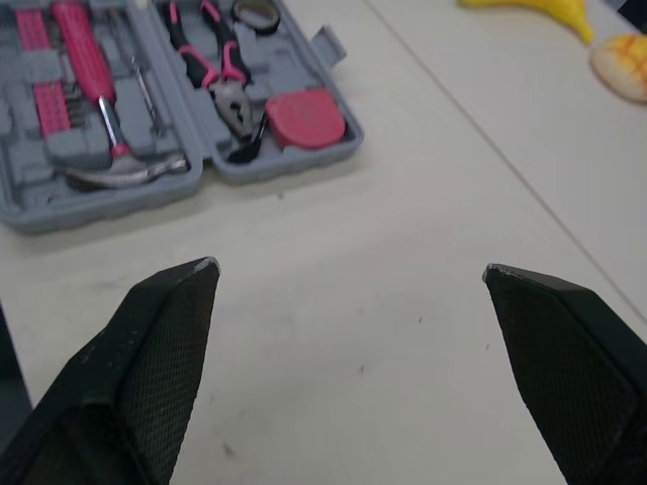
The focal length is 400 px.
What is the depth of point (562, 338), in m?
0.071
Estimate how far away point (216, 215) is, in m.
0.267
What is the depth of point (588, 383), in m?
0.065
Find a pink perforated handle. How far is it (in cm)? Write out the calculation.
Location: (84, 51)
Opposite edges: (70, 59), (99, 48)
Apparent size = sqrt((99 - 70)^2 + (59 - 48)^2) = 31 px
Real size ≈ 2.3 cm
Distance from the camera = focal length * real size / apparent size = 400 * 2.3 / 31 = 29.7 cm
